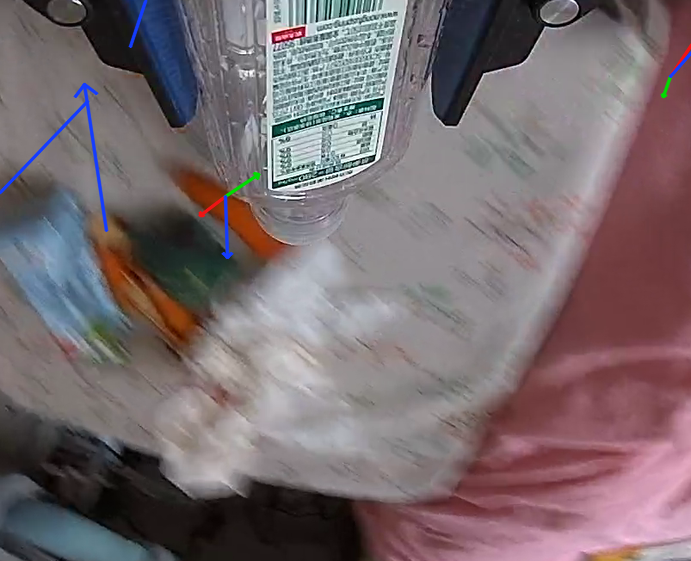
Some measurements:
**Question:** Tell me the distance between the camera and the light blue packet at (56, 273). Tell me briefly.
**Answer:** 10.1 inches.

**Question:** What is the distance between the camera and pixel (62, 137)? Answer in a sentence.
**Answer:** The camera is 9.5 inches from pixel (62, 137).

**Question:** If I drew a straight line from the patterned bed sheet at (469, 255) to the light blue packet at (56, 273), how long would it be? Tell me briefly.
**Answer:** Roughly 8.6 inches in a straight line.

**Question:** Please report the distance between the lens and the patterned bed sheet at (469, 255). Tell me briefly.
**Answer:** 10.4 inches or so.

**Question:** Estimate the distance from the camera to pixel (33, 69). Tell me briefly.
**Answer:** Estimated at 8.2 inches.

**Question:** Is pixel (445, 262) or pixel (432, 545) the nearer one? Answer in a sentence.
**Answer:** Pixel (445, 262) sits closer.

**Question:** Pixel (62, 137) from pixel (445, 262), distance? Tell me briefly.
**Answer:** About 8.3 inches apart.

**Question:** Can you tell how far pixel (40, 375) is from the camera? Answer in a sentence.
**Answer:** That's 18.6 inches.

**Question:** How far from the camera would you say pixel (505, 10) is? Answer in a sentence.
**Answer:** The camera is 2.9 inches from pixel (505, 10).

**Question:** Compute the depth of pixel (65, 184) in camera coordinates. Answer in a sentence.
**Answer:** Its depth is about 10.6 inches.

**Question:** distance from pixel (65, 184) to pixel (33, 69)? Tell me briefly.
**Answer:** Best guess: 3.0 inches.

